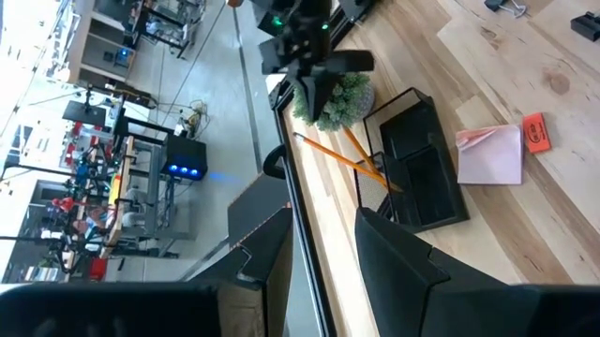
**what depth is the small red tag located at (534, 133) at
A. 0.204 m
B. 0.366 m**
B

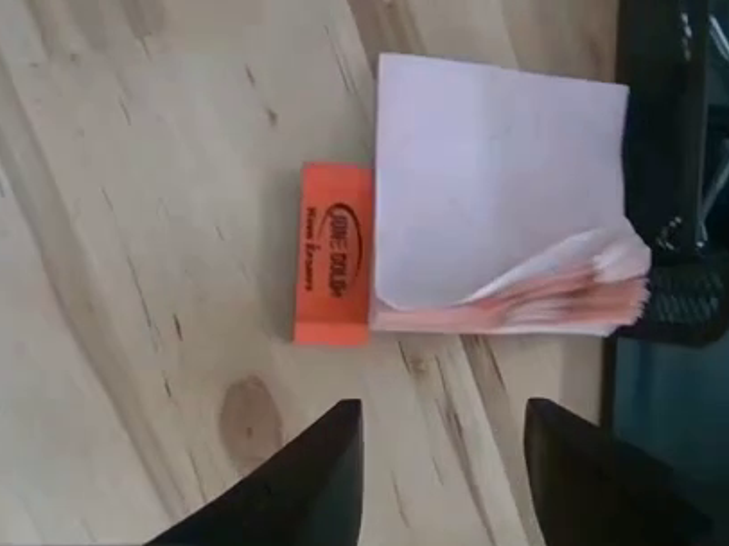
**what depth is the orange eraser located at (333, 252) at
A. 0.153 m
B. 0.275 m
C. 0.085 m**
A

